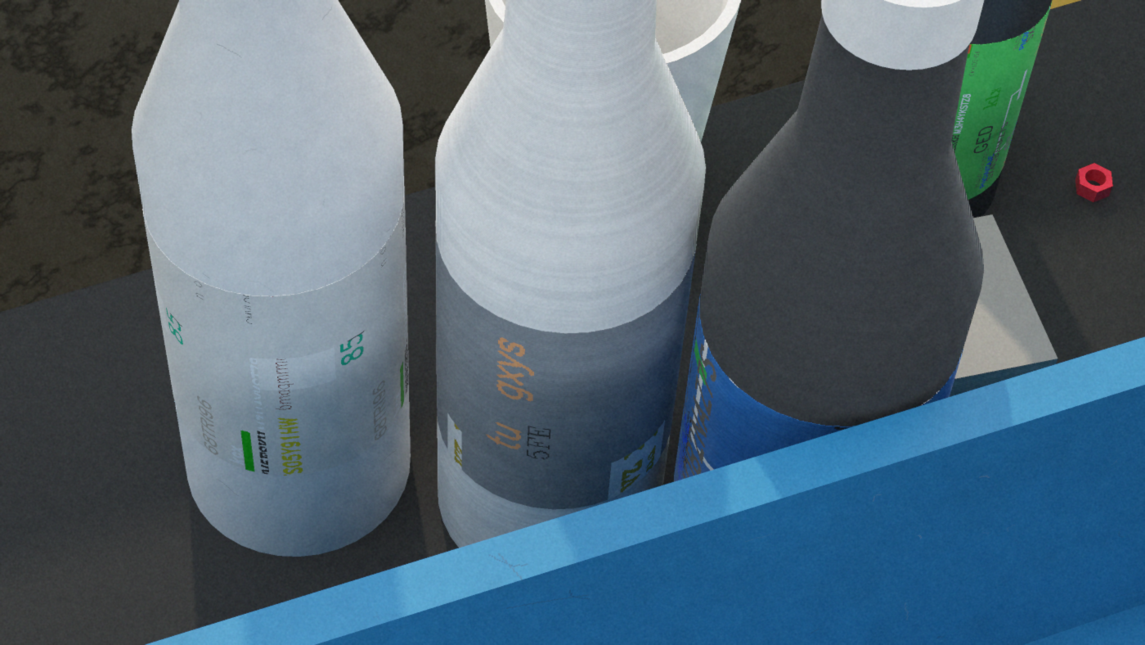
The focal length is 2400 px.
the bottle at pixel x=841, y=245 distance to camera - 48.7 centimeters
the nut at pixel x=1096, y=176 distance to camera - 71.4 centimeters
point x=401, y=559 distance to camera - 63.0 centimeters
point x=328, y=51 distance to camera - 50.2 centimeters
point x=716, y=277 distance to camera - 51.5 centimeters
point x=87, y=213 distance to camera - 105.9 centimeters
